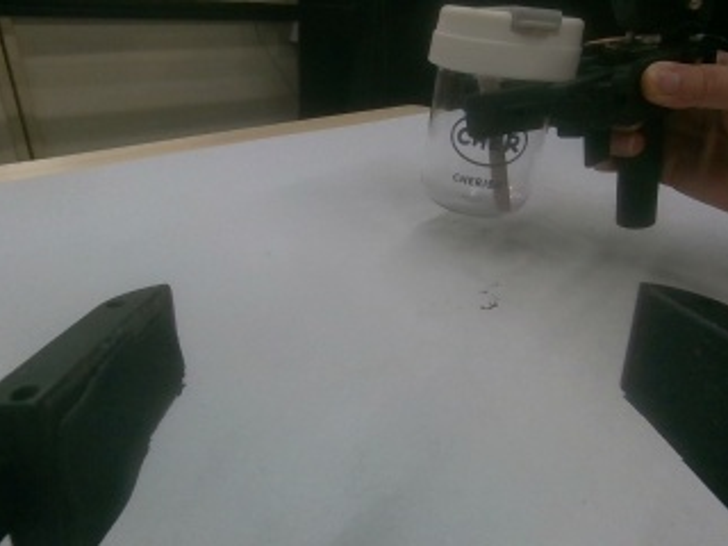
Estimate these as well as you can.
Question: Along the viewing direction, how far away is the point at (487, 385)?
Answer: 21.8 cm

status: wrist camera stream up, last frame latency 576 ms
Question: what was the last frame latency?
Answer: 576 ms

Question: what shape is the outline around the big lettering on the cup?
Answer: Oval

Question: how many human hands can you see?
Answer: One

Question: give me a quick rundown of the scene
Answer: A hand on the right is holding a dark gripper-like device next to a clear cup with a white lid, over a white tabletop. Two dark gripper fingers show at the left and right edges. The background is dark, with a beige panel at the upper left.

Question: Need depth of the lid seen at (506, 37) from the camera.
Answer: 25.0 cm

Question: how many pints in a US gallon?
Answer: 8 pints

